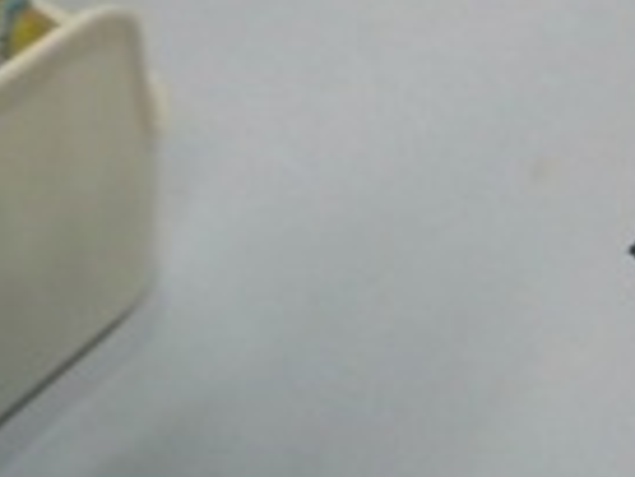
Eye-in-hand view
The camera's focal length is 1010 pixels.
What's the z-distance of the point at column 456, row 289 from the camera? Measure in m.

0.23m

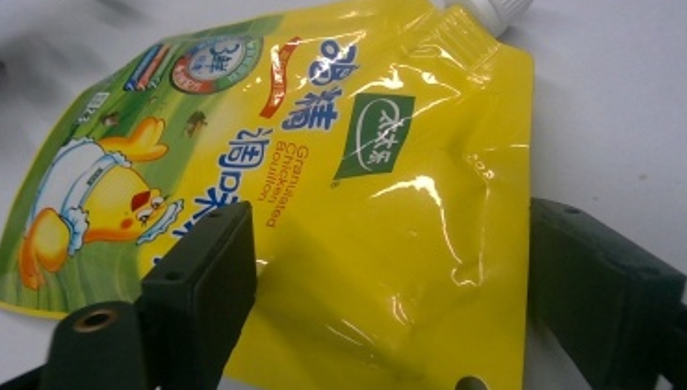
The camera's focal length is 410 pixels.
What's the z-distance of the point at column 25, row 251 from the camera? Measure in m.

0.15m

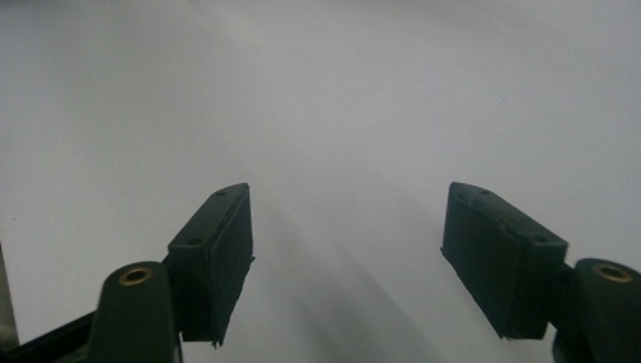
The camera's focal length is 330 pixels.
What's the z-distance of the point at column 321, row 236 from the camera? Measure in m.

0.14m

